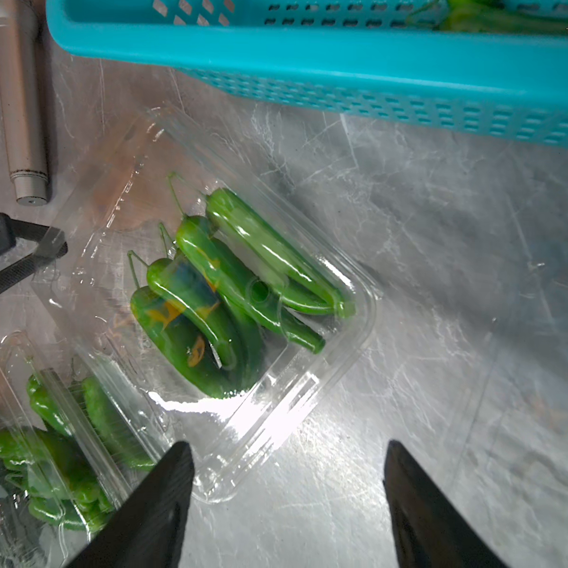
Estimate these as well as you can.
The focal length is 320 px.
Q1. Scanning the camera image from right to left, does the silver metal cylinder near [20, 98] show up later than the gripper?
A1. yes

Q2. In normalised coordinates running from -1 at the right edge to +1 at the left edge, is the teal basket near [382, 65]'s horizontal coordinate positive or negative?
A2. negative

